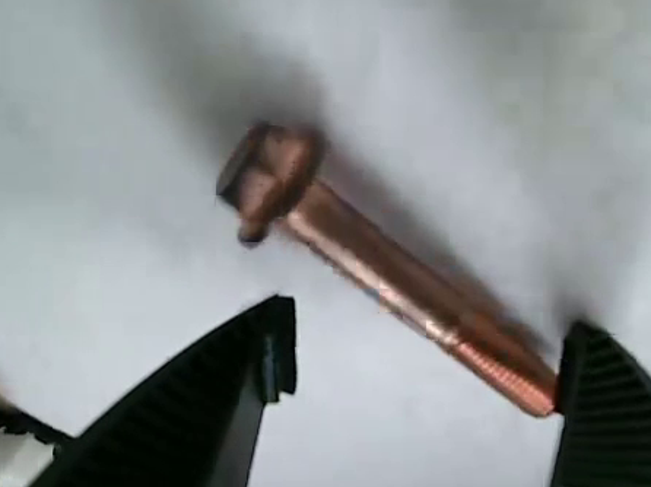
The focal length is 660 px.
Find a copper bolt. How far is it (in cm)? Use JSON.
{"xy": [377, 270], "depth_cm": 11.6}
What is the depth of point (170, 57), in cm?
10.7
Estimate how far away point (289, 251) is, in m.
0.129
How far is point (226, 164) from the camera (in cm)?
11.8
